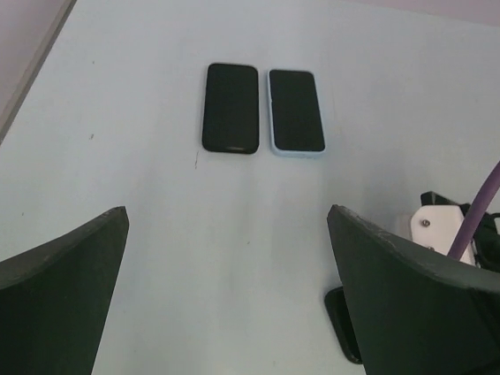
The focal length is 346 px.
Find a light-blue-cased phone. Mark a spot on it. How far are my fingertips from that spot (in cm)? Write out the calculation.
Where the fingertips would meet: pixel (227, 206), depth ≈ 14.9 cm
Light-blue-cased phone: pixel (297, 111), depth ≈ 48.4 cm
Ahead = object depth - fingertip depth = 48.4 - 14.9 = 33.5 cm
Right of the fingertips ≈ 9.3 cm
Down from the fingertips ≈ -9.3 cm
Distance = sqrt(ahead^2 + right^2 + down^2) = sqrt(33.5^2 + 9.3^2 + (-9.3)^2) = 36.0 cm
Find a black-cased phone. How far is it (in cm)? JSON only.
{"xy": [231, 106], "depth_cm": 47.6}
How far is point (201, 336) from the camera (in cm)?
34.9
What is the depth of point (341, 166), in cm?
46.1
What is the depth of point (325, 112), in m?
0.502
